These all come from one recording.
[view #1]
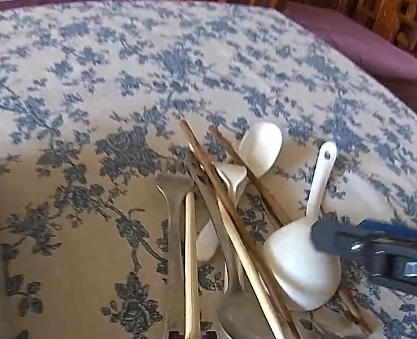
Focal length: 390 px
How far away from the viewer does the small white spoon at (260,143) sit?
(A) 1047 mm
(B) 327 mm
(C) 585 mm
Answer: (B)
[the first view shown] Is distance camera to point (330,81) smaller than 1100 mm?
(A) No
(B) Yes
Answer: (B)
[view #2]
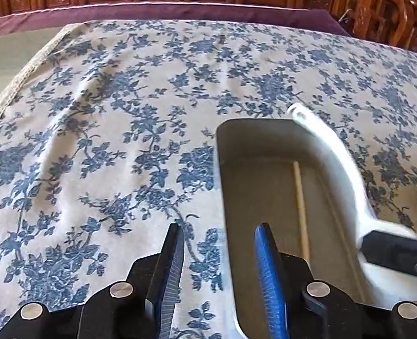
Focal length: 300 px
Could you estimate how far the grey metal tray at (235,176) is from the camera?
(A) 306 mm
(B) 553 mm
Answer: (A)
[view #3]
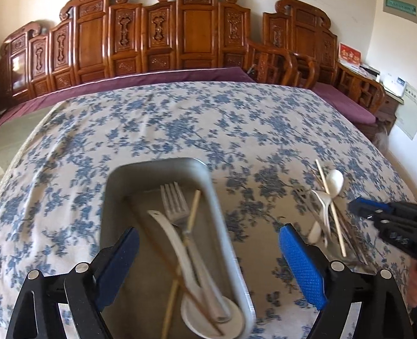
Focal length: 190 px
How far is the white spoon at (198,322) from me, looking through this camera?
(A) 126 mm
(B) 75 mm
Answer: (A)
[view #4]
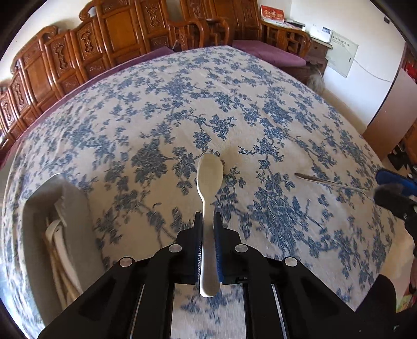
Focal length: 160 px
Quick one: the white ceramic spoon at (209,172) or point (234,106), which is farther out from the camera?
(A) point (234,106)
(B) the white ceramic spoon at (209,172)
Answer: (A)
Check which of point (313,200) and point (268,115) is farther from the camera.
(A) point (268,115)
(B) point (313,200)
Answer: (A)
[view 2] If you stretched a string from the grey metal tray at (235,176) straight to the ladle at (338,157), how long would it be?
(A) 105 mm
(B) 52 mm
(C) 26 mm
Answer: (A)
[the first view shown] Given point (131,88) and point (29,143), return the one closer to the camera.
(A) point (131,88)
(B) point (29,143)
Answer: (B)
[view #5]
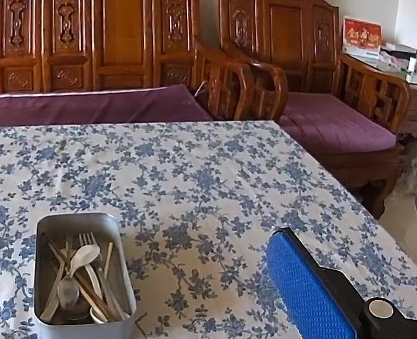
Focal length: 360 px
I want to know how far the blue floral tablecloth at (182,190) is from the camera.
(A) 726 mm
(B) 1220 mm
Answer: (A)
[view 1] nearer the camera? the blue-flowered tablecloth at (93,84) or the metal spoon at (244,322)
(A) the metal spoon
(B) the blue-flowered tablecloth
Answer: (A)
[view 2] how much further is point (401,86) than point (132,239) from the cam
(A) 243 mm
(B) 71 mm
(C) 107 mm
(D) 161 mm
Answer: (A)
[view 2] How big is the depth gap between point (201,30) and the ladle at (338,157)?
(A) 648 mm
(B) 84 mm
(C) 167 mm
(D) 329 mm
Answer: (D)
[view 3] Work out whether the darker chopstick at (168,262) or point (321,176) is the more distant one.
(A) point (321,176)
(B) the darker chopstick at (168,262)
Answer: (A)
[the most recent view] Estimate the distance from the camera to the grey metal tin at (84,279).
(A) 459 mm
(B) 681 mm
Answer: (A)
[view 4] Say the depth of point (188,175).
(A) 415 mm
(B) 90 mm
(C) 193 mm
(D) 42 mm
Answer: (C)
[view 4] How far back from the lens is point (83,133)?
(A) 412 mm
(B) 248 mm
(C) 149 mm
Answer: (B)
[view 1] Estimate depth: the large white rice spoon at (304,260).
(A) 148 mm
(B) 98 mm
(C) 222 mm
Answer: (C)
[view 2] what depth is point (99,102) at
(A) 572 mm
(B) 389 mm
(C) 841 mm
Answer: (B)
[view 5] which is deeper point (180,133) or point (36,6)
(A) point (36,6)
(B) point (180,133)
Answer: (A)
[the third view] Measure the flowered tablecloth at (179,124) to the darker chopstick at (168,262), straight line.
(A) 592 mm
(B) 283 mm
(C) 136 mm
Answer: (B)
